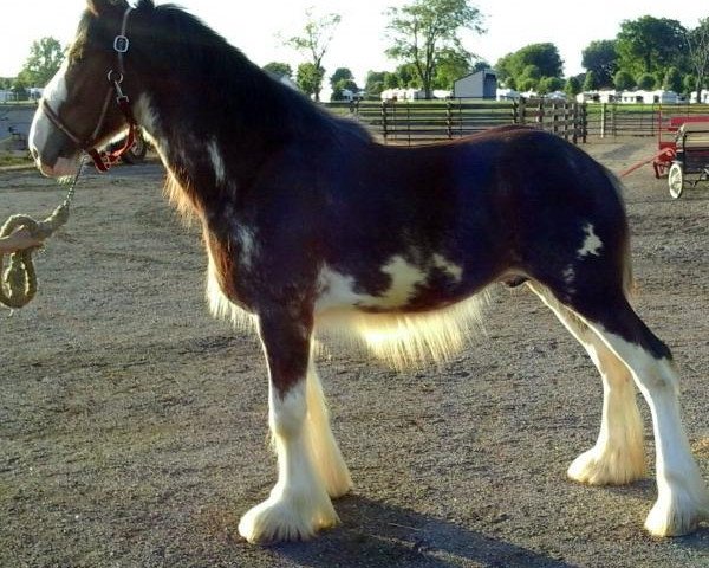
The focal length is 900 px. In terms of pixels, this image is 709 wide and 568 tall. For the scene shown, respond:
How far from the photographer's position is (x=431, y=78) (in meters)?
69.8

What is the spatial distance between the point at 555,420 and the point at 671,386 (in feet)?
5.09

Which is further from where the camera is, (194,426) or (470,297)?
(194,426)

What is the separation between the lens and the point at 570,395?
238 inches

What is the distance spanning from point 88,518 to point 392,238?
2.05 metres

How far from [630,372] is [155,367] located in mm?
3811

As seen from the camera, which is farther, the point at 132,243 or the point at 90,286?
the point at 132,243

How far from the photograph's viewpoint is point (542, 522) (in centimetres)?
431

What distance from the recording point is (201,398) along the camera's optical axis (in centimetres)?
620

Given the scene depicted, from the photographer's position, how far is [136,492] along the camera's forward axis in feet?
15.5

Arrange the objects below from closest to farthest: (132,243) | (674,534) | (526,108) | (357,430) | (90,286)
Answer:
(674,534), (357,430), (90,286), (132,243), (526,108)

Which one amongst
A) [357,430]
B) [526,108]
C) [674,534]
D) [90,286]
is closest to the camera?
[674,534]

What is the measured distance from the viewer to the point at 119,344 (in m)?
7.62

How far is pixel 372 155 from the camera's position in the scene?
4.27 m

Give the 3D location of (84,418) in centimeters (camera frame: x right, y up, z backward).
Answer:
(-176, -87, -584)

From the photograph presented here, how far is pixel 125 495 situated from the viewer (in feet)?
15.5

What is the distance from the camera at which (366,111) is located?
35031 mm

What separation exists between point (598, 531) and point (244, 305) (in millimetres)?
1974

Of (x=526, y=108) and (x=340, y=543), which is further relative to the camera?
(x=526, y=108)

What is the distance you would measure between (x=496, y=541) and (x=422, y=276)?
1269 mm

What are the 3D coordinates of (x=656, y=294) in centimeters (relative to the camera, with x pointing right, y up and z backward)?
(301, -10, -895)

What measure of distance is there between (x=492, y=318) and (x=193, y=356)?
2.76 m

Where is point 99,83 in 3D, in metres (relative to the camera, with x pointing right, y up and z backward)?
(-1.20, 0.94, -4.21)
